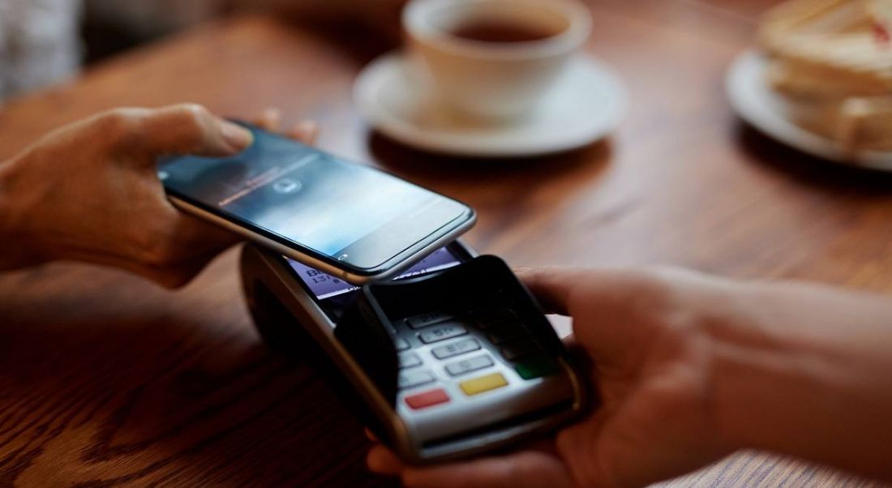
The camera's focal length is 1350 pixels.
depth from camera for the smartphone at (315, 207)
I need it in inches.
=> Depth: 22.7 in.
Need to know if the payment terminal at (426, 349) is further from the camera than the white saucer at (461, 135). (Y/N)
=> N.
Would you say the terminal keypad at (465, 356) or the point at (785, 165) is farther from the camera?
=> My answer is the point at (785, 165).
